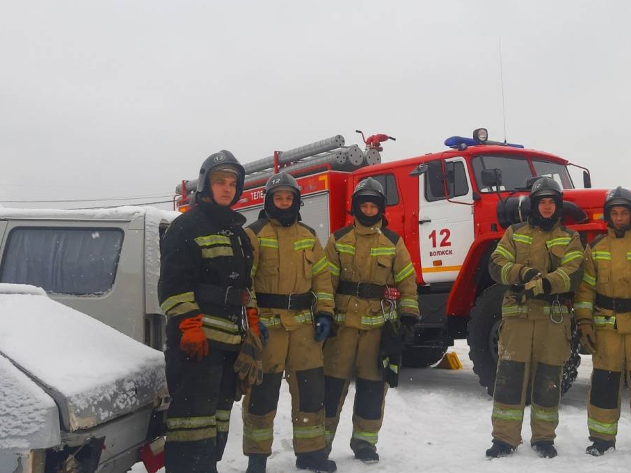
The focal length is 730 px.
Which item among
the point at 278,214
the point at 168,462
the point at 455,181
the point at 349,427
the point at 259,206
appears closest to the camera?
the point at 168,462

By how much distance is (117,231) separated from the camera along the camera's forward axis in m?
4.90

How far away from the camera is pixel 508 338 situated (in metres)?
5.03

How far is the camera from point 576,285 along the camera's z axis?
4.86 metres

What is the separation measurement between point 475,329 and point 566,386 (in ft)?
3.08

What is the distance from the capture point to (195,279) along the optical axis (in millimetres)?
4053

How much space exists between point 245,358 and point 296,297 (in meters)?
0.59

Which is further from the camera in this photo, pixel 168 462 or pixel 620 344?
pixel 620 344

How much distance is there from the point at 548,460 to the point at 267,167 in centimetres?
571

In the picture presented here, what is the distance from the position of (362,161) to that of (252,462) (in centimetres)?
467

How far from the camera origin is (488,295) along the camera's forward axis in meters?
6.72

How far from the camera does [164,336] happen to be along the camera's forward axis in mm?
4759

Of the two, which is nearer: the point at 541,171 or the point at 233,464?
the point at 233,464

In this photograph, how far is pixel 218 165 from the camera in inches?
167

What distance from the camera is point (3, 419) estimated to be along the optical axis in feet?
9.93

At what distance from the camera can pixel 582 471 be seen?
4353 mm

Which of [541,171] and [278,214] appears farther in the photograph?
[541,171]

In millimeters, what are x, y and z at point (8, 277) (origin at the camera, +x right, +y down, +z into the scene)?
(-2005, 259, 5047)

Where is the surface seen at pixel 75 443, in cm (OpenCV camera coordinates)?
(-96, 83, 313)

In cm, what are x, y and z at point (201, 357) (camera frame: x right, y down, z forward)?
(-58, 62, 386)

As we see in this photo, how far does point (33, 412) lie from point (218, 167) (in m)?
1.73

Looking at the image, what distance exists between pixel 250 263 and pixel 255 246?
28 cm

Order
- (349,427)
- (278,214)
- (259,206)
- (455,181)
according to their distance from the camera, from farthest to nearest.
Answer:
(259,206), (455,181), (349,427), (278,214)
